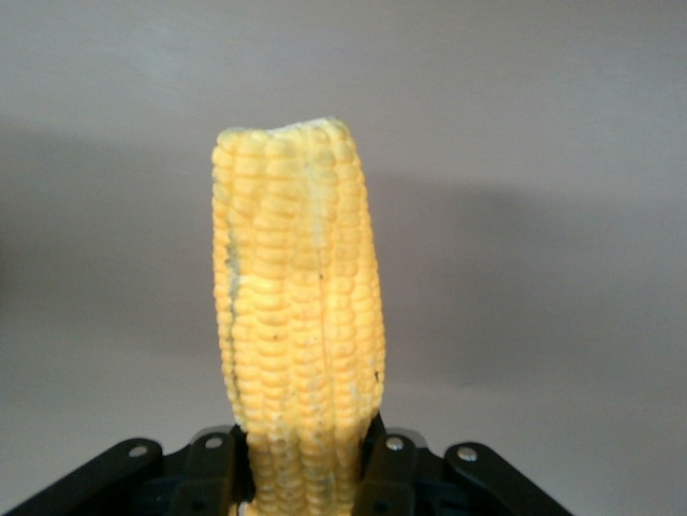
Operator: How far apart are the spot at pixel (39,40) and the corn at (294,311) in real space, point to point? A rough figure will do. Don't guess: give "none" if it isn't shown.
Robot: 31 cm
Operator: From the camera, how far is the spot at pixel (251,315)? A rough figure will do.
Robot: 11 cm
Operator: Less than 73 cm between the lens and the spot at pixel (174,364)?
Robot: Yep
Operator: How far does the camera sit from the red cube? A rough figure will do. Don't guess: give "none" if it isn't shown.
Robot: none
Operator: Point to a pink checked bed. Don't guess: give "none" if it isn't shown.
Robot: none
